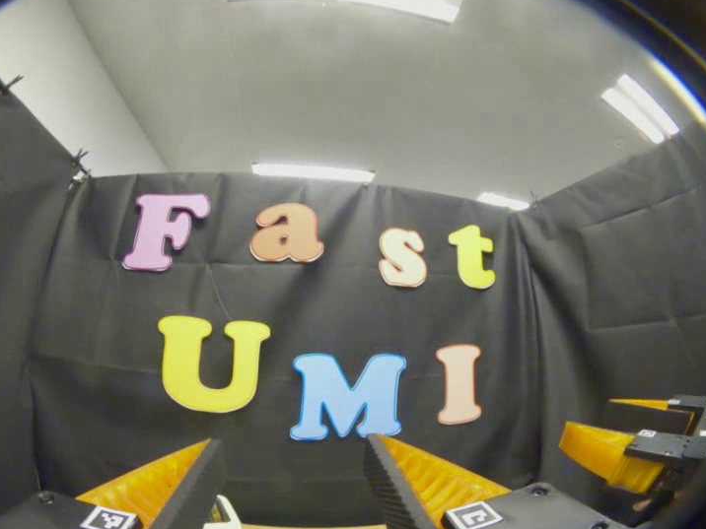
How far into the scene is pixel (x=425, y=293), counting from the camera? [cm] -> The camera is 102.3 cm from pixel (x=425, y=293).
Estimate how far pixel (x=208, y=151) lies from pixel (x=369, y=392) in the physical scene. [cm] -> Somewhere around 296.4 cm.
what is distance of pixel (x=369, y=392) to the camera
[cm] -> That's 87.8 cm.
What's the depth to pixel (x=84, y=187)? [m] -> Roughly 0.965 m from the viewpoint.
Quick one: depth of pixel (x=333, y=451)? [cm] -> Looks like 82.4 cm.
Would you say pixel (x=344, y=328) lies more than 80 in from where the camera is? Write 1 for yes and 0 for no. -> 0
